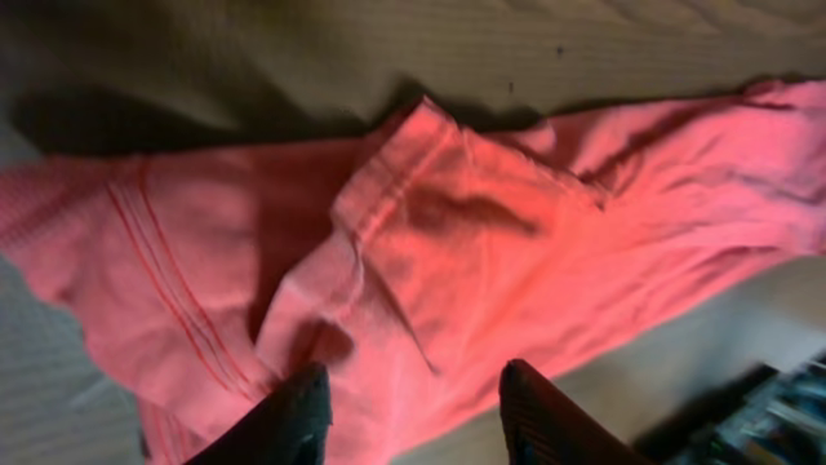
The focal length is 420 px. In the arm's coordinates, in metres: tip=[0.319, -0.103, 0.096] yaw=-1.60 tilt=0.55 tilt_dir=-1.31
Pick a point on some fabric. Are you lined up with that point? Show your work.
Fabric: at (514, 246)
Spot straight below the gripper: (331, 292)
Gap right in the picture: about 0.089 m
Gap up in the picture: about -0.001 m
Picture right, in the arm's axes = (cos(yaw), sin(yaw)) = (cos(-1.60), sin(-1.60)) = (-0.029, -1.000)
Picture up, in the arm's axes = (-sin(yaw), cos(yaw)) = (1.000, -0.029)
Move = gap right * picture right + gap up * picture up = 0.089 * (-0.029, -1.000) + (-0.001) * (1.000, -0.029) = (-0.004, -0.089) m
New position = tip + move = (0.319, -0.103) + (-0.004, -0.089) = (0.315, -0.192) m
Distance to move = sqrt((-0.004)^2 + (-0.089)^2) = 0.089 m
Lined up (within 0.02 m)? 0.089 >= 0.02, so no
